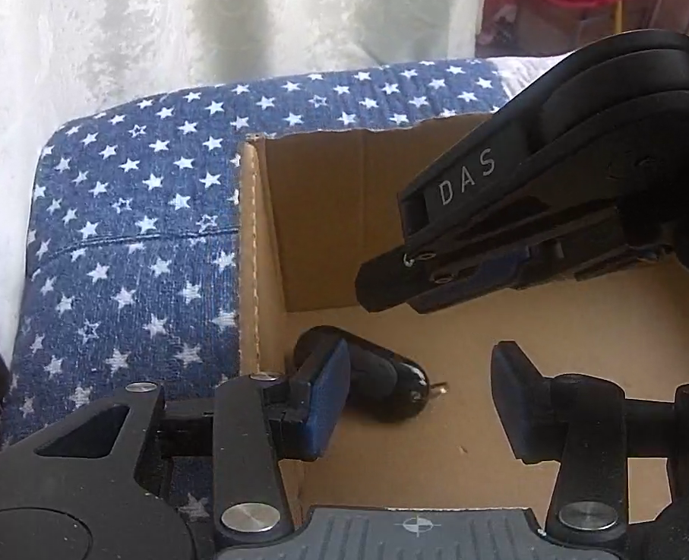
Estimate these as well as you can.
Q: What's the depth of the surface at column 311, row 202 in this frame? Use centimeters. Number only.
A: 26.0
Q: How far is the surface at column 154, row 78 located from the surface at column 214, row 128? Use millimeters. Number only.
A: 195
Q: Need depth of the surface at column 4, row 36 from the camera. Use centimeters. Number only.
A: 30.4
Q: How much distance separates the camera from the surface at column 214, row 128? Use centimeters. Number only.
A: 40.9
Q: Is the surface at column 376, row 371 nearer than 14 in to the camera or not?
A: yes
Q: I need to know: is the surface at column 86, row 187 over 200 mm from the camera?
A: yes
